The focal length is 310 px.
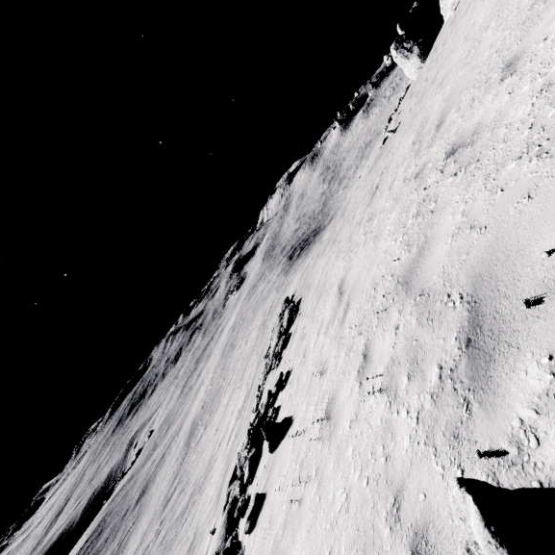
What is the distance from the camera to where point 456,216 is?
3254mm

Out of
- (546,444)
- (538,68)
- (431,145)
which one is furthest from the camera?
(431,145)

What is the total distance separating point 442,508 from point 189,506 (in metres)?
27.5

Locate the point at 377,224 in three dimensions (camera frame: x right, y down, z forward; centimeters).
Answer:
(234, -122, 720)

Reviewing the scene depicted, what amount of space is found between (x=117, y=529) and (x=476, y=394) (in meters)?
61.2

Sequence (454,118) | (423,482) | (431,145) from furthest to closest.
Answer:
(431,145)
(454,118)
(423,482)

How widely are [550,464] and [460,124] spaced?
16.6 ft

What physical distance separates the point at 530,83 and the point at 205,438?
34750mm

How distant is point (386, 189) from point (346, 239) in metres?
2.69

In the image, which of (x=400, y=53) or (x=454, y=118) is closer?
(x=454, y=118)

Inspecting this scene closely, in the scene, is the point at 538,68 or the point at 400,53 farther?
the point at 400,53

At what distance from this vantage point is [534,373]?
157 centimetres

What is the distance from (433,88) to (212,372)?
5009cm

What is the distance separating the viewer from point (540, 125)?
2.60m

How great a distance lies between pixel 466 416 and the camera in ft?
6.19

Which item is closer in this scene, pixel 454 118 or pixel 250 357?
pixel 454 118

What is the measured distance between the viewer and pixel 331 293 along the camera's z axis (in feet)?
28.7

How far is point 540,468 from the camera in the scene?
1.34m

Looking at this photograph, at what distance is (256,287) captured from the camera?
70.6 metres

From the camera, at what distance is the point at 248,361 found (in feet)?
102

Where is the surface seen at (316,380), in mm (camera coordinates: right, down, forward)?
(790, 2058, 6055)

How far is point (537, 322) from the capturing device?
169 centimetres

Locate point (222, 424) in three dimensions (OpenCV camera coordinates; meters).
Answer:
(-5.03, 13.57, 27.94)
